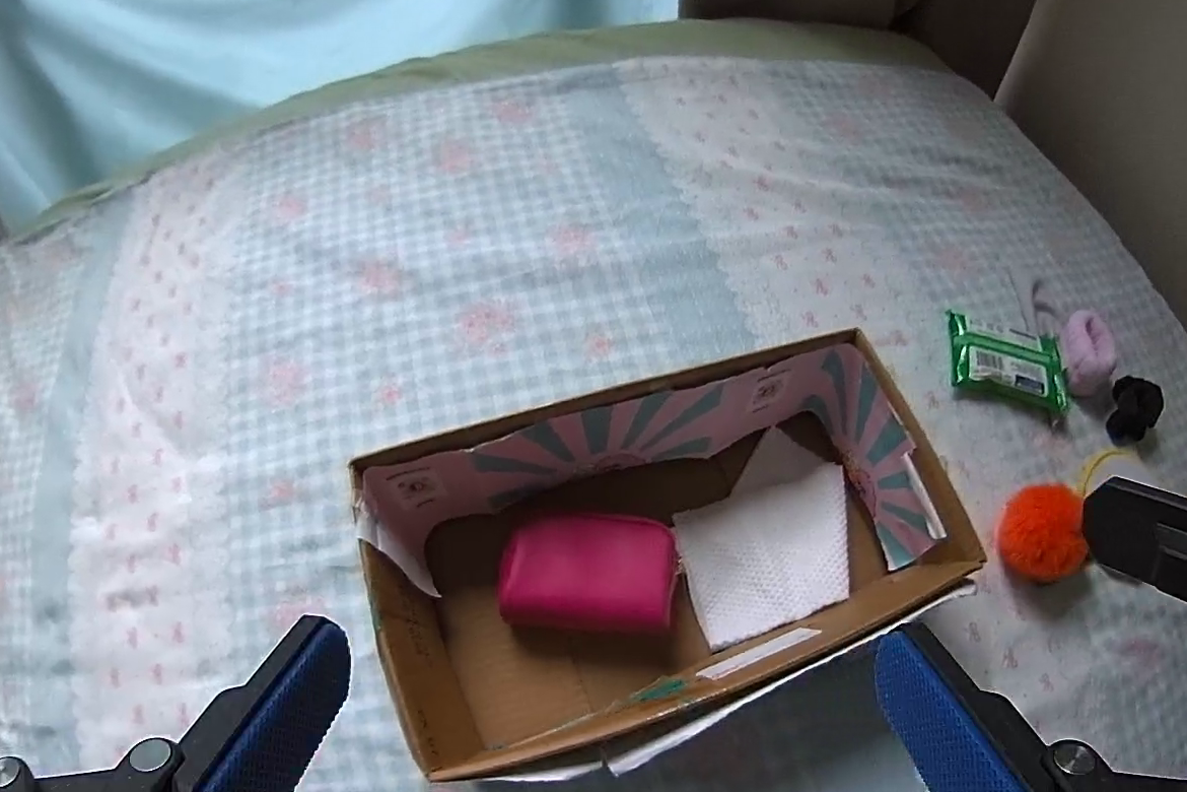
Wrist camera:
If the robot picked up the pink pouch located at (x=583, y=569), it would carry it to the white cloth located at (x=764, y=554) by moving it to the right in the frame.
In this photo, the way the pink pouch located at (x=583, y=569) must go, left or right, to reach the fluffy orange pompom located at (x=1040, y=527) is right.
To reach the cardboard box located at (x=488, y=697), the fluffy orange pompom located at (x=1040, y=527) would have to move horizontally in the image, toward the left.
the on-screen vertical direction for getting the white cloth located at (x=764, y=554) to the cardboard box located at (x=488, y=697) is down
